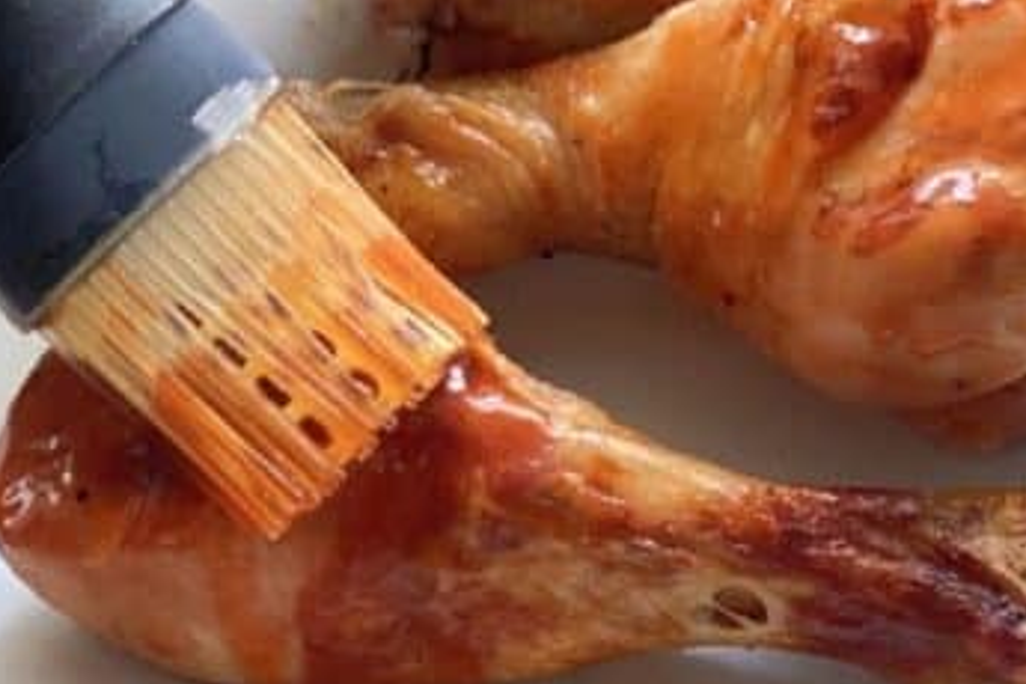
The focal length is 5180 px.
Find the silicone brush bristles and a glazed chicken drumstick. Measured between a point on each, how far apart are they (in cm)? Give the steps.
Silicone brush bristles: at (266, 322), depth ≈ 58.8 cm
Glazed chicken drumstick: at (527, 554), depth ≈ 59.7 cm
Offset in the image plane ≈ 4.0 cm
Depth offset = 59.7 − 58.8 = 0.9 cm
Distance = √(offset in the image plane² + depth offset²) = √(4.0² + 0.9²) = 4.1 cm
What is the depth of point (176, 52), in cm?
59.0
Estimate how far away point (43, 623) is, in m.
0.62
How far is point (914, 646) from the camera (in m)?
0.59
